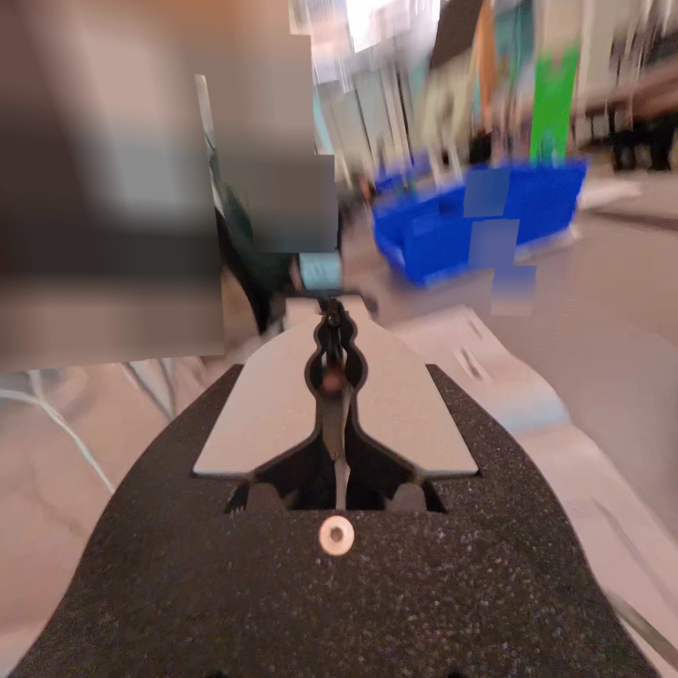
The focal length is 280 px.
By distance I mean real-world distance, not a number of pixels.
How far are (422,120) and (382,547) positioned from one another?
1350 millimetres

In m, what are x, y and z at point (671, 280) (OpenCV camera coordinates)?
(0.360, -0.064, 0.308)

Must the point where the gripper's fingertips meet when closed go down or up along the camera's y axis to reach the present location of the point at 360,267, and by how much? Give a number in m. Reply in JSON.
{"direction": "up", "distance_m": 0.152}

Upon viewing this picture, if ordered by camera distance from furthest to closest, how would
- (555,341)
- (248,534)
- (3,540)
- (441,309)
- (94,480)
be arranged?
(441,309) → (555,341) → (94,480) → (3,540) → (248,534)

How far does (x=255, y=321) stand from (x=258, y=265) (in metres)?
0.09

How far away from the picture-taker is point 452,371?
298mm

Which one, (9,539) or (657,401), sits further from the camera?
(657,401)

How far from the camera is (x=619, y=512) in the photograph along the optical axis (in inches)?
6.56

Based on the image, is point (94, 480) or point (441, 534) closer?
point (441, 534)

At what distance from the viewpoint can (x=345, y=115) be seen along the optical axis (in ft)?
15.51

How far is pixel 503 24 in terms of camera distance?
415.7 centimetres

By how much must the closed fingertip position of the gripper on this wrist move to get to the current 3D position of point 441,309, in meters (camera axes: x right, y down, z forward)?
(0.147, -0.031, 0.259)

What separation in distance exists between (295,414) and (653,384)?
0.968 feet

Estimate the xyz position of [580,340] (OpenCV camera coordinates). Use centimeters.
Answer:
(23.7, 0.1, 27.9)

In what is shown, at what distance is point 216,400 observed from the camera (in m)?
0.08

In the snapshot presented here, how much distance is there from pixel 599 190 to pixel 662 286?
396mm

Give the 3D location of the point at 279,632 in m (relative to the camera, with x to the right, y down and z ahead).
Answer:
(-0.008, 0.041, 0.039)

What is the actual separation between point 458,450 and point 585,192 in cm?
77.0

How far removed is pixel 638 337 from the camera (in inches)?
10.28

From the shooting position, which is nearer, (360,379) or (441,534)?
(441,534)

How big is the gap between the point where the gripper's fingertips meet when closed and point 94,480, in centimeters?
20.2

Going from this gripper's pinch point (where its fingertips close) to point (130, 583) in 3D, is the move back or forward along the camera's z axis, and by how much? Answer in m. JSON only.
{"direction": "back", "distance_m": 0.099}

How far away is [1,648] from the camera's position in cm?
13.6

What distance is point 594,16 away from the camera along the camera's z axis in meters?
3.83

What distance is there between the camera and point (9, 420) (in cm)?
15.4

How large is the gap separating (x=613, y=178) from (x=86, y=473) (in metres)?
0.98

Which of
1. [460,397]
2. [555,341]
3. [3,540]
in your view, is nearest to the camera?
[460,397]
